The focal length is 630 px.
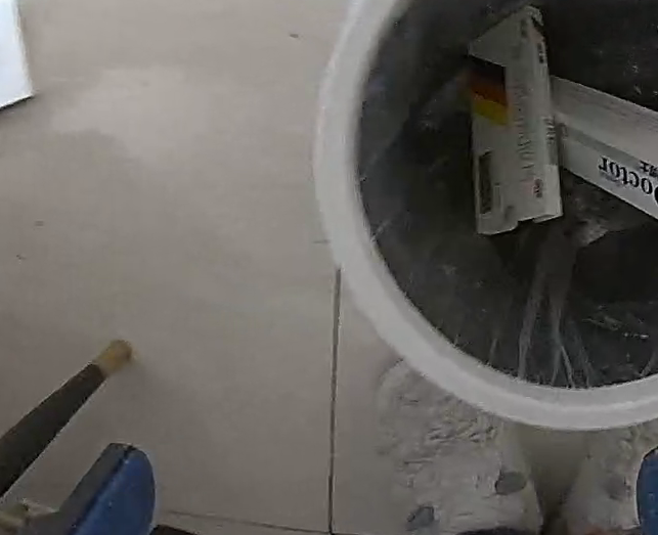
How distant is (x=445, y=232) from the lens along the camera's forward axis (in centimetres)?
38.2

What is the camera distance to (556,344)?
310 mm

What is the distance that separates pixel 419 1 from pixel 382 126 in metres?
0.07

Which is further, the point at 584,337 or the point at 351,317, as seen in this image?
the point at 351,317

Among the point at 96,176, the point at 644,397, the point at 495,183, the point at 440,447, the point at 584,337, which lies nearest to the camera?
the point at 644,397

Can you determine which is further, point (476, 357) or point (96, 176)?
point (96, 176)

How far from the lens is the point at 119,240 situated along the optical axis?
1.935ft

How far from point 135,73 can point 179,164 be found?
97 mm

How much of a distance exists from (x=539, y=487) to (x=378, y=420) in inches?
6.72

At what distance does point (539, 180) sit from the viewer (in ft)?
1.17

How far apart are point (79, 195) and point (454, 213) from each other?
0.38m

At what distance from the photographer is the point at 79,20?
542 millimetres

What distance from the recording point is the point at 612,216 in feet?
1.23

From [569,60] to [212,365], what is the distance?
42.5cm

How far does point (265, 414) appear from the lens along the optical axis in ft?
2.00

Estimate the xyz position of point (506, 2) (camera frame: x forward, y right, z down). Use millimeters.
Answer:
(347, 105, -162)

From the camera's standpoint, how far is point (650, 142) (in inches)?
11.91

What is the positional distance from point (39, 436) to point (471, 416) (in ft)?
1.14

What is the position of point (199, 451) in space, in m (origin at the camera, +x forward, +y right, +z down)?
(0.635, -0.140, 0.193)

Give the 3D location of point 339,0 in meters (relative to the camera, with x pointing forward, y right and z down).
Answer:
(0.502, 0.005, -0.227)

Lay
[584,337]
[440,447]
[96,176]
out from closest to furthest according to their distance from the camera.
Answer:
[584,337] → [440,447] → [96,176]

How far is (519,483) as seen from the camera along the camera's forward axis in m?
0.49

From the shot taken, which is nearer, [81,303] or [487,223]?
[487,223]
